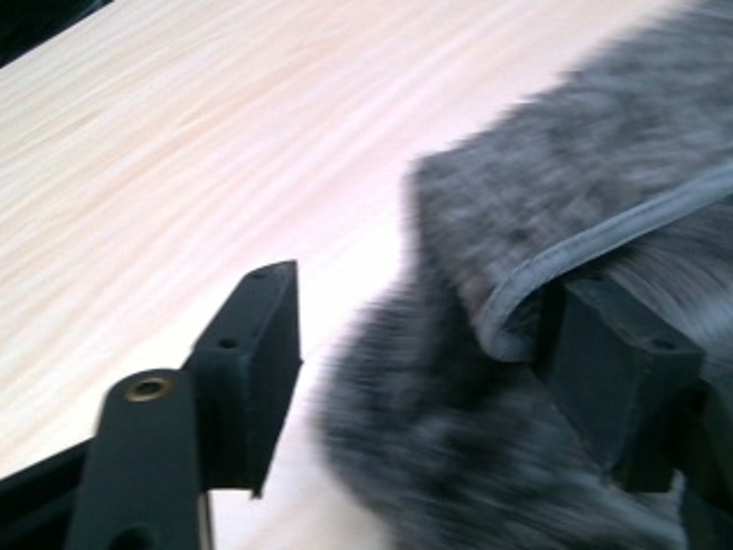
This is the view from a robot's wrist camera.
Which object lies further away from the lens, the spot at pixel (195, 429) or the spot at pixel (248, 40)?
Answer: the spot at pixel (248, 40)
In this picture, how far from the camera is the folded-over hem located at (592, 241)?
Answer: about 3.1 inches
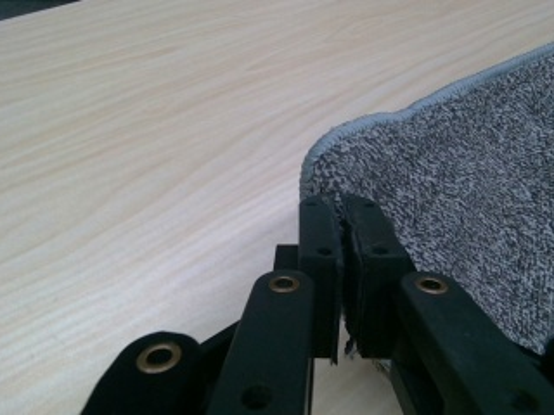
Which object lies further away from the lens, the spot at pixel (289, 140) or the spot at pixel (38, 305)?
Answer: the spot at pixel (289, 140)
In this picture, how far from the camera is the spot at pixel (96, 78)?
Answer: about 11.6 inches
